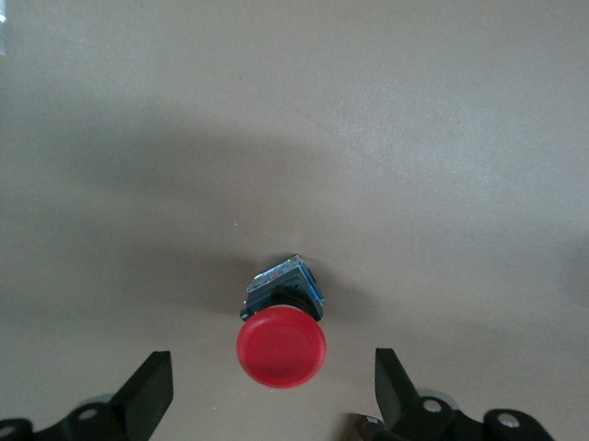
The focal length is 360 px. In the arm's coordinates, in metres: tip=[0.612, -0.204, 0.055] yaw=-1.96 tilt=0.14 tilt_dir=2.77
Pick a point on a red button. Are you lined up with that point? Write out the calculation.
Red button: at (281, 342)
Spot straight below the gripper: (275, 359)
Offset right in the picture ≈ 0.004 m
Offset up in the picture ≈ 0.016 m
Picture right, in the arm's axes = (cos(yaw), sin(yaw)) = (cos(-1.96), sin(-1.96)) = (-0.379, -0.925)
Picture up, in the arm's axes = (-sin(yaw), cos(yaw)) = (0.925, -0.379)
Move = offset right × picture right + offset up × picture up = 0.004 × (-0.379, -0.925) + 0.016 × (0.925, -0.379) = (0.013, -0.010) m
New position = tip + move = (0.612, -0.204) + (0.013, -0.010) = (0.625, -0.214) m
Distance to move = √(0.013² + (-0.010)²) = 0.016 m
Lined up (within 0.02 m)? 0.016 < 0.02, so yes
